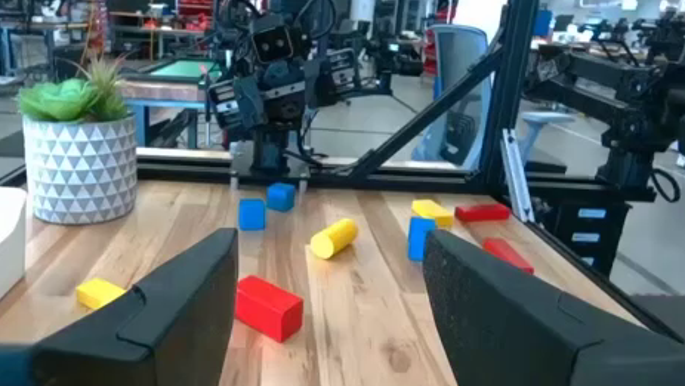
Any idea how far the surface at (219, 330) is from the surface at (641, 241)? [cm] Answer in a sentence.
As the crow flies, the surface at (219, 330) to the surface at (641, 241) is 355.8 cm.
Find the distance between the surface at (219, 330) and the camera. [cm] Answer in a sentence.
The surface at (219, 330) sits 8.7 cm from the camera.
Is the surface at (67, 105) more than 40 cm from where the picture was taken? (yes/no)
yes
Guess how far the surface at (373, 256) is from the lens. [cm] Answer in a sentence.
The distance between the lens and the surface at (373, 256) is 57.0 cm.
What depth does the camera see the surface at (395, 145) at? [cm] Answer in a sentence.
Seen from the camera, the surface at (395, 145) lies at a depth of 76.4 cm.
